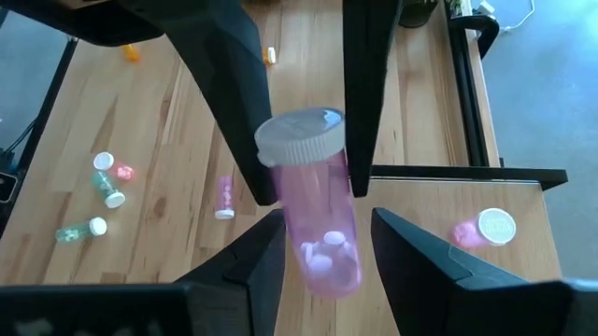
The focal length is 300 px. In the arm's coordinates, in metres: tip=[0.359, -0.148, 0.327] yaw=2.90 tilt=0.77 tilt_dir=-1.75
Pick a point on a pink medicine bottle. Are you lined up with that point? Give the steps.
Pink medicine bottle: pixel (318, 224)
Where the gripper would land if lowered straight down: (334, 220)
Gap right in the image ≈ -0.006 m
Gap up in the image ≈ -0.004 m
Image right, in the arm's axes = (cos(yaw), sin(yaw)) = (cos(2.90), sin(2.90)) = (-0.971, 0.239)
Image up, in the arm's axes = (-sin(yaw), cos(yaw)) = (-0.239, -0.971)
Move = gap right × image right + gap up × image up = -0.006 × (-0.971, 0.239) + (-0.004) × (-0.239, -0.971) = (0.007, 0.002) m
Goal = tip + move = (0.359, -0.148) + (0.007, 0.002) = (0.366, -0.146) m
Length of the move = √(0.007² + 0.002²) = 0.007 m
Lined up (within 0.02 m)? 0.007 < 0.02, so yes
